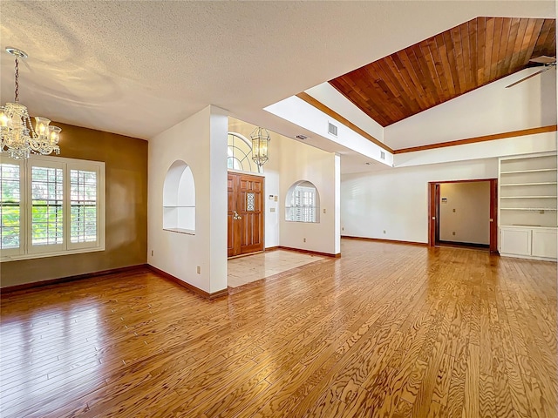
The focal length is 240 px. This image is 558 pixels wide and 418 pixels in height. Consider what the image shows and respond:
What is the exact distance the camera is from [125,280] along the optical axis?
419 centimetres

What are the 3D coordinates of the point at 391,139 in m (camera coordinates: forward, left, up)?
(8.06, -3.76, 2.31)

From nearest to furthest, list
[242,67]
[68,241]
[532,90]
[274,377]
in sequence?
[274,377] → [242,67] → [68,241] → [532,90]

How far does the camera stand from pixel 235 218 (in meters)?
6.16

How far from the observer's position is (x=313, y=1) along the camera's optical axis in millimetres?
1595

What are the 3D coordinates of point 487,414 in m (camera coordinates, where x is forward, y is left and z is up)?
(1.46, -1.26, -1.25)

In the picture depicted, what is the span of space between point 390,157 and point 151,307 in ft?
25.5

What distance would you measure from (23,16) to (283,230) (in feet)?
20.5

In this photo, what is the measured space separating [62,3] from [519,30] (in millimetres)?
6812

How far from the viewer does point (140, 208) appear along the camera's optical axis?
197 inches

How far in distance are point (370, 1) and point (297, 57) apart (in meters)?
0.74

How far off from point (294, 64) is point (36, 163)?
4322 mm

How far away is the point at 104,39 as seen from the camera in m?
1.95

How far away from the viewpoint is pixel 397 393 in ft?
5.41

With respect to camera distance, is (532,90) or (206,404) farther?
(532,90)

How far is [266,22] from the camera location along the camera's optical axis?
5.83ft

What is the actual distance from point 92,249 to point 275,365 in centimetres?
417

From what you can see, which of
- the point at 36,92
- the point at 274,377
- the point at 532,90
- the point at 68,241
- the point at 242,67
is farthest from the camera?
the point at 532,90

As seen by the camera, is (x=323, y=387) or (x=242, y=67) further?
(x=242, y=67)

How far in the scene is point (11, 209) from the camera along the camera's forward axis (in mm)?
3602

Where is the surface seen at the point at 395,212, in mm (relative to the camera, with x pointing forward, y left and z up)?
(8344, -4012, -135)

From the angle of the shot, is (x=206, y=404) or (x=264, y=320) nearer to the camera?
(x=206, y=404)

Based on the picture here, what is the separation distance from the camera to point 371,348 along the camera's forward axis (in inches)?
85.7
